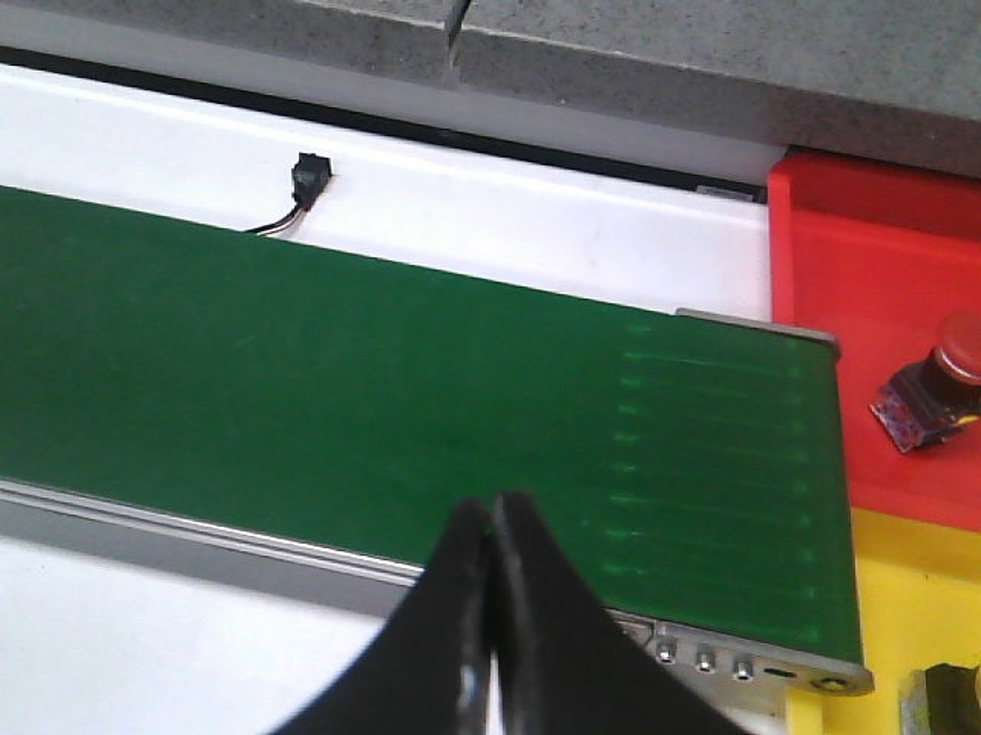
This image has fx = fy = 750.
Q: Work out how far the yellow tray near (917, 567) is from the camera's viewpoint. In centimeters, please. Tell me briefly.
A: Estimated at 36.6 cm.
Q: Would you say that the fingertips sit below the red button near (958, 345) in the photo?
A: Yes.
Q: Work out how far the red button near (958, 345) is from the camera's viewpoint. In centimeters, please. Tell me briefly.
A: Estimated at 35.6 cm.
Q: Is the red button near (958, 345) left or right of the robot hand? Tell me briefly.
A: Confirmed: right.
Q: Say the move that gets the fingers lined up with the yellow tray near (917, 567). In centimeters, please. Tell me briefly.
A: About 20.3 cm right and 15.5 cm down.
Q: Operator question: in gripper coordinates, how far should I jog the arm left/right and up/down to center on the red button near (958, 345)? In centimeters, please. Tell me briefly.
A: Move 21.6 cm right and 5.2 cm down.
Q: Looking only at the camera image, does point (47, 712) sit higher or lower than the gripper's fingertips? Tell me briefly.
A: In the camera image, point (47, 712) appears lower than the gripper's fingertips.
